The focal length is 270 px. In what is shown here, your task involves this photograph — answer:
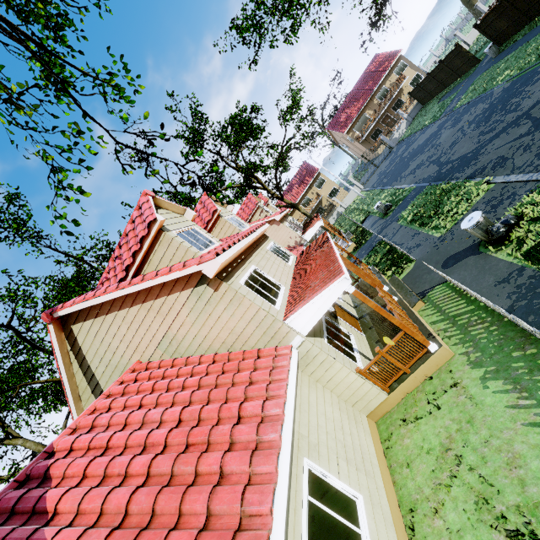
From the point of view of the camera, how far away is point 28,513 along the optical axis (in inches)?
165

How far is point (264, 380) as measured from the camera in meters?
6.11

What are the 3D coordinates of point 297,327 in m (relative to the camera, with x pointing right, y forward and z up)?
(0.74, 7.25, -1.55)

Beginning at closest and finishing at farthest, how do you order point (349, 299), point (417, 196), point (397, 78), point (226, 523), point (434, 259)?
point (226, 523) < point (434, 259) < point (349, 299) < point (417, 196) < point (397, 78)

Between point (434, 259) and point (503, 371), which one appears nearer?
point (503, 371)

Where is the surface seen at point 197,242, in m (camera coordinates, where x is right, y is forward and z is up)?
(-2.25, 8.33, 0.85)

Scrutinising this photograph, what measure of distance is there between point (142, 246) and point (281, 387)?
5.26m

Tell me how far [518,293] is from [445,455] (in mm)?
4072

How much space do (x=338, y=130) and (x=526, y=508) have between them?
165 feet

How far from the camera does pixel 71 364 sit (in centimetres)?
862

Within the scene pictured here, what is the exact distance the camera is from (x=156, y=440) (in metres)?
4.98

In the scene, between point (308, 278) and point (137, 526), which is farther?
point (308, 278)

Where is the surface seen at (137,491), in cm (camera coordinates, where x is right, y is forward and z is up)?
(-202, 410, -336)

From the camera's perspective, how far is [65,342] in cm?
841

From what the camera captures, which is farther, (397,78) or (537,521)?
(397,78)

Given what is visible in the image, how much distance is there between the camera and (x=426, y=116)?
28.4 m

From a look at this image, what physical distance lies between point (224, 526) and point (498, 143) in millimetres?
16283

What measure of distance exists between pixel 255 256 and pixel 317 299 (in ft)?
13.6

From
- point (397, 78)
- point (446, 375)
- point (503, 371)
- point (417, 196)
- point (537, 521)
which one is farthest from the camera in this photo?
point (397, 78)

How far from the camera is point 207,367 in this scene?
700cm

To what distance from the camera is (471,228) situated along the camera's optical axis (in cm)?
808

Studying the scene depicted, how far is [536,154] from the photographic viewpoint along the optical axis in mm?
9172

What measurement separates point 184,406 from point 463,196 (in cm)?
1297
